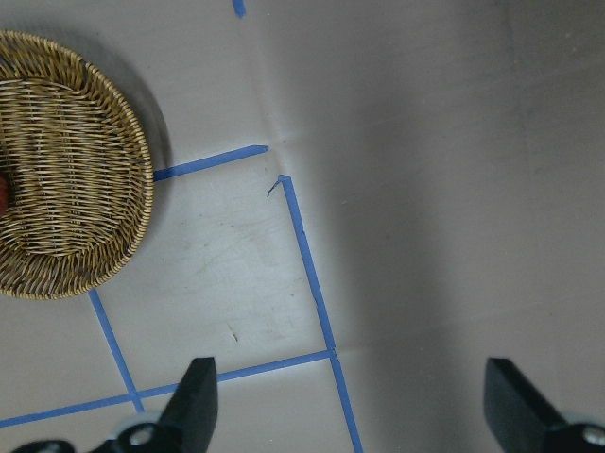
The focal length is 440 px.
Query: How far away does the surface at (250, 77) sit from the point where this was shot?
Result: ~16.6 inches.
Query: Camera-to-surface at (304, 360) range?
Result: ~19.9 inches.
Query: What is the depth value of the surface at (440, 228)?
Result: ~18.1 inches.
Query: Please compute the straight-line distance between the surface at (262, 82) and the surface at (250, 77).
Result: ~0.5 inches.
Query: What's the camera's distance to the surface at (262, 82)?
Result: ~16.6 inches.
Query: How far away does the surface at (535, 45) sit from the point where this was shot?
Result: ~16.1 inches.
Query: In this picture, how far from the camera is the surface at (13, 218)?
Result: ~18.0 inches.
